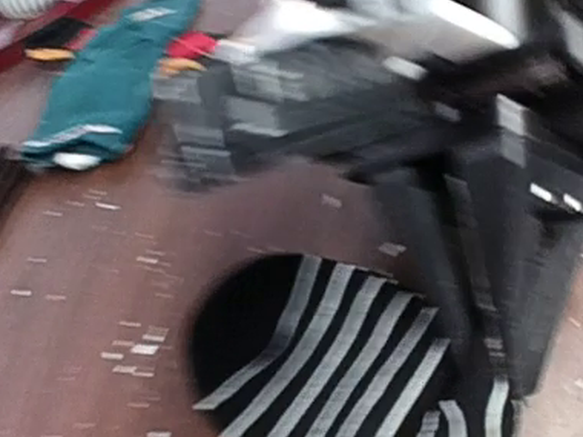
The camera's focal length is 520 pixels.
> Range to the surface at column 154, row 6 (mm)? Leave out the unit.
447
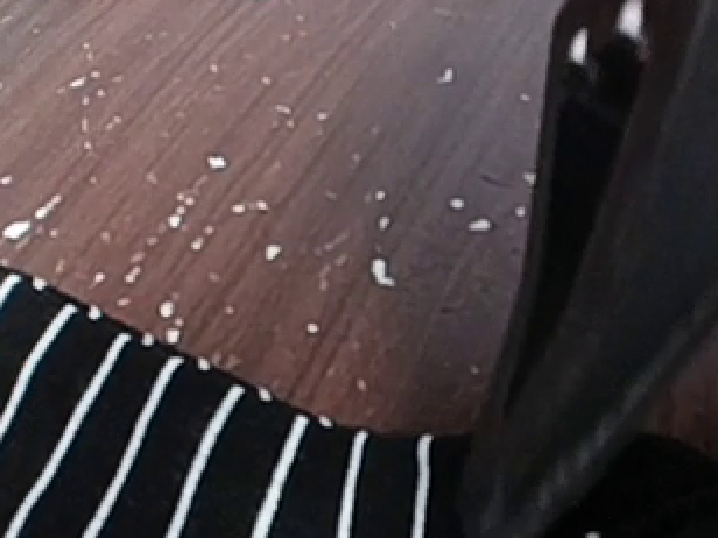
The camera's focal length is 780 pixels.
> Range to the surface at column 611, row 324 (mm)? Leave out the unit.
74
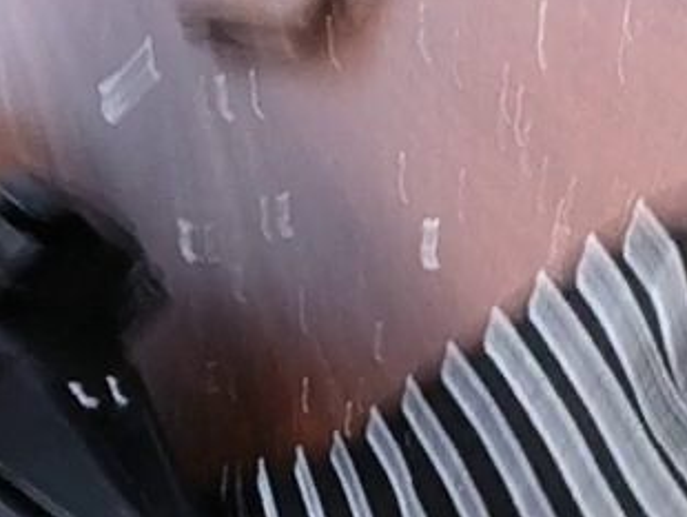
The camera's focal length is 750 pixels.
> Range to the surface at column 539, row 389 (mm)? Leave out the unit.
157
